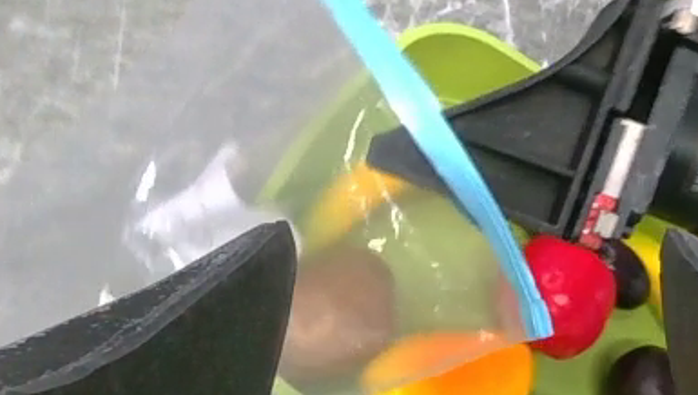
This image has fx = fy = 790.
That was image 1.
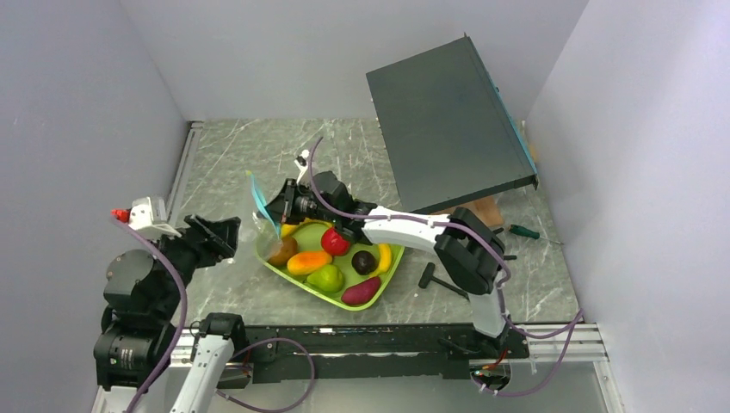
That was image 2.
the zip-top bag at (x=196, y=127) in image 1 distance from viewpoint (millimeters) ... 520
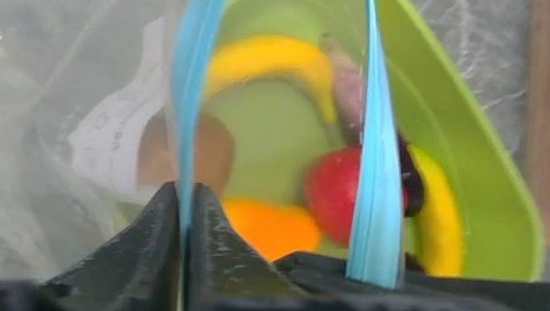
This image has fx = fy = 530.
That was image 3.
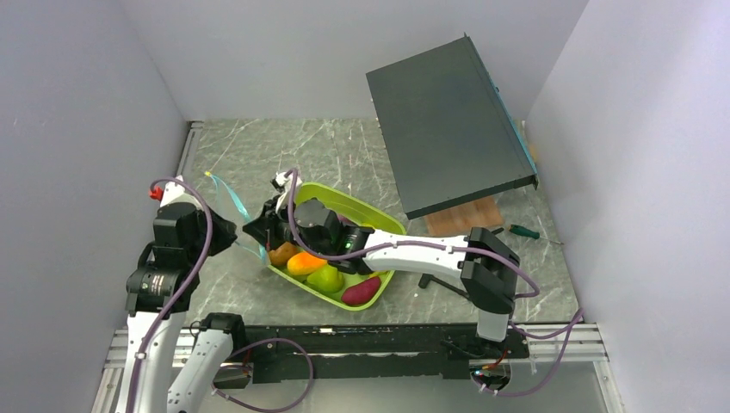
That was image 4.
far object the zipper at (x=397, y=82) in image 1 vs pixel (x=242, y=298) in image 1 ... zipper at (x=397, y=82) in image 1
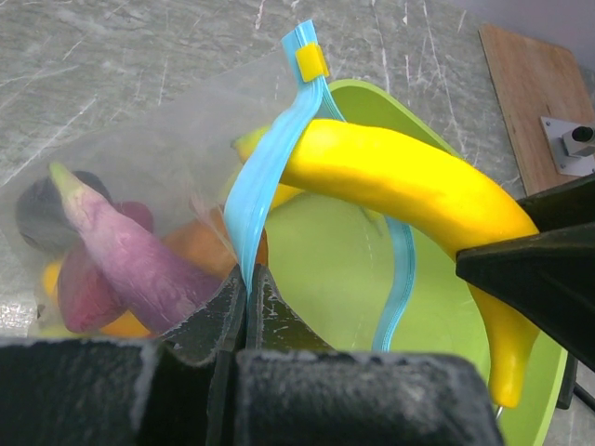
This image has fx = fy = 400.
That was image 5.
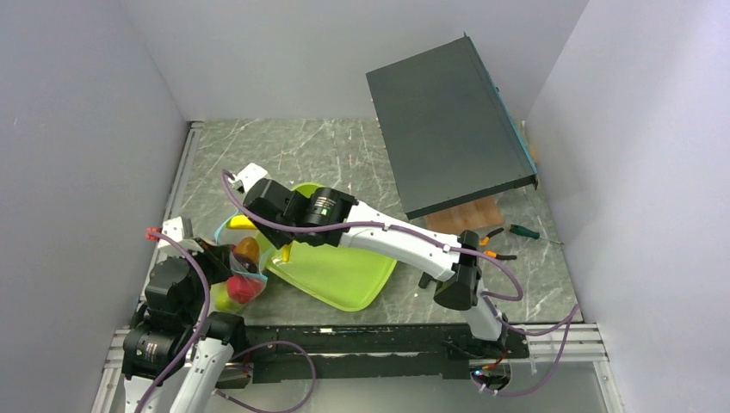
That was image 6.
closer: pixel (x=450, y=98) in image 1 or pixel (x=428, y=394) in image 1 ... pixel (x=428, y=394) in image 1
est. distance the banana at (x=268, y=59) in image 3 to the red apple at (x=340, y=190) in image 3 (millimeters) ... 111
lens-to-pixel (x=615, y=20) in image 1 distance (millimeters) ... 278
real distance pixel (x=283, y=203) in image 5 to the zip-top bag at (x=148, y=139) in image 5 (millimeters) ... 148
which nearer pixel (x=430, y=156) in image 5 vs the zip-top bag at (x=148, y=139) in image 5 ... pixel (x=430, y=156) in image 5
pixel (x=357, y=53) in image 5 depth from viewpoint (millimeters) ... 552
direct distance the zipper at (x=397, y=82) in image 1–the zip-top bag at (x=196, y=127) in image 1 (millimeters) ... 242
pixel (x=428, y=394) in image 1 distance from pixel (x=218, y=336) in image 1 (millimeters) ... 330
